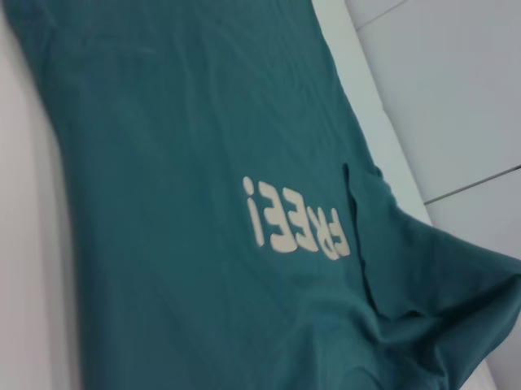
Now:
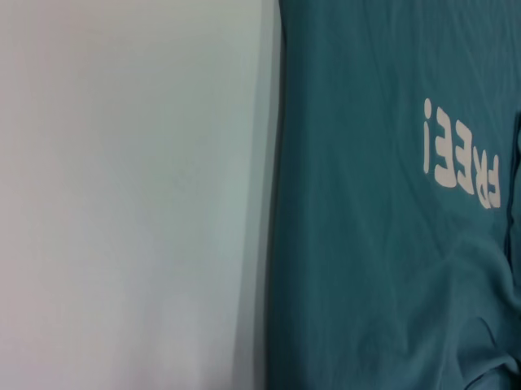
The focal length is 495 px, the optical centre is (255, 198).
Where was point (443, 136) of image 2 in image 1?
[272, 206]
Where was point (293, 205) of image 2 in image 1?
[104, 326]
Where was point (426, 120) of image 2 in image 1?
[249, 196]
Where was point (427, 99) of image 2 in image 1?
[246, 177]
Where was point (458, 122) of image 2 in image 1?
[285, 189]
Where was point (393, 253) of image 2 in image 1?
[241, 335]
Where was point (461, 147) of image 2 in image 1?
[294, 210]
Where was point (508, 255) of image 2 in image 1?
[370, 296]
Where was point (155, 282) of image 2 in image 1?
out of view
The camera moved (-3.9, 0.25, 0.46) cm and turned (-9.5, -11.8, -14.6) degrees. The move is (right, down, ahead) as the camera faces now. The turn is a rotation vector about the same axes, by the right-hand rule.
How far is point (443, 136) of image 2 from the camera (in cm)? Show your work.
In image 1: (272, 206)
Lens distortion: small
Without the rotation = (272, 206) rotated by (9.5, 11.8, 14.6) degrees = (384, 141)
Parallax in x = 384 - 443 = -59 px
Pixels from centre = 384 - 255 = 129 px
Depth = (focal length × move right - pixels from centre × move ahead) / parallax = (495 × (-3.9) - 129 × 0.46) / (-59) = (-1930.5 - 59.34) / (-59) = -1989.84 / (-59) = 33.7 cm
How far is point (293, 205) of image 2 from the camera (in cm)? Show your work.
In image 1: (104, 326)
Lens distortion: small
Without the rotation = (104, 326) rotated by (9.5, 11.8, 14.6) degrees = (196, 212)
Parallax in x = 196 - 293 = -97 px
Pixels from centre = 196 - 255 = -59 px
Depth = (focal length × move right - pixels from centre × move ahead) / parallax = (495 × (-3.9) - (-59) × 0.46) / (-97) = (-1930.5 - (-27.14)) / (-97) = -1903.36 / (-97) = 19.6 cm
